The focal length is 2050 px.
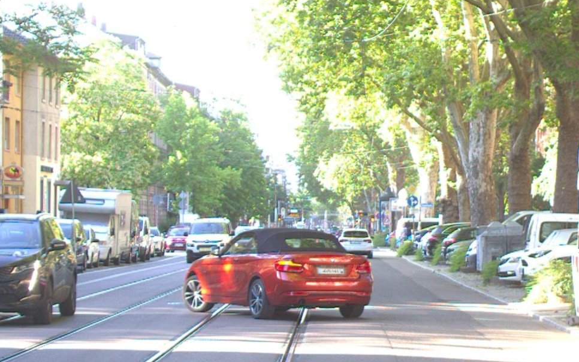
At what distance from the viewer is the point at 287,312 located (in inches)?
1243

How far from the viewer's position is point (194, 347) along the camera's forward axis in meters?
24.6

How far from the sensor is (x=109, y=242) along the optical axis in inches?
2909

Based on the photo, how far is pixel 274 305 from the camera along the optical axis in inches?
1256

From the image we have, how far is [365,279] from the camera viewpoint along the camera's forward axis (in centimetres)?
3142

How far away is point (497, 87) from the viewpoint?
77.3 meters

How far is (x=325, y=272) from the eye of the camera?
3122 cm

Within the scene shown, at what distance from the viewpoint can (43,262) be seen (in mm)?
30331

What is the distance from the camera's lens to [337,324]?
30123 mm
